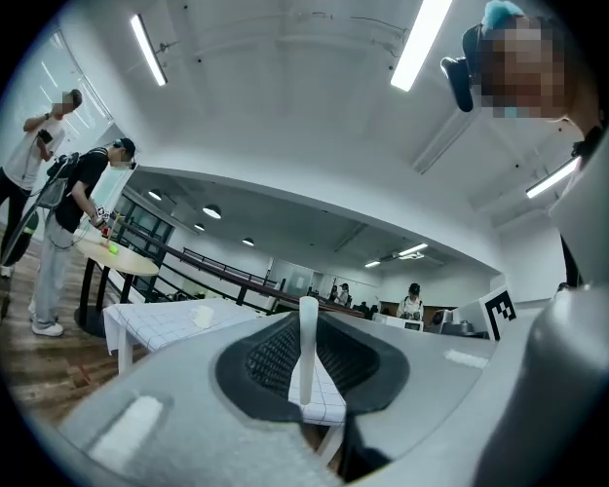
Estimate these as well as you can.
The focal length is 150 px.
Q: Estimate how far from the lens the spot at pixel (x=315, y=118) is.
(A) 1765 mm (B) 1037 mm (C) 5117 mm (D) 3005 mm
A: A
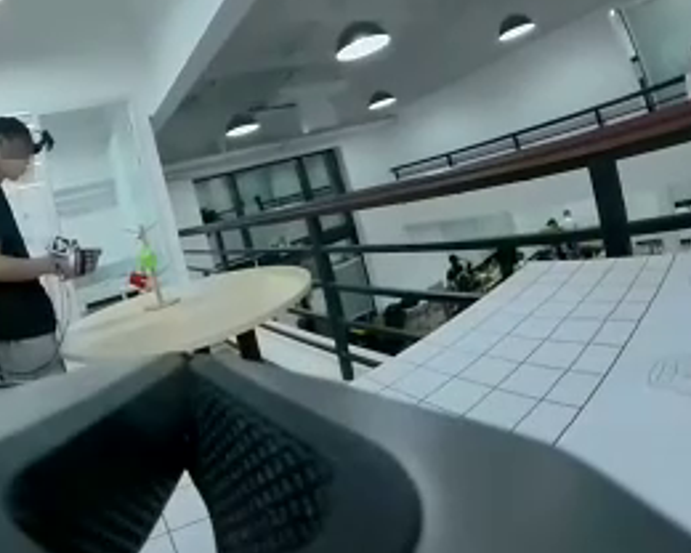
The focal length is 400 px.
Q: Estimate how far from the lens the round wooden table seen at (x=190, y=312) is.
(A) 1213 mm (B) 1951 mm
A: A
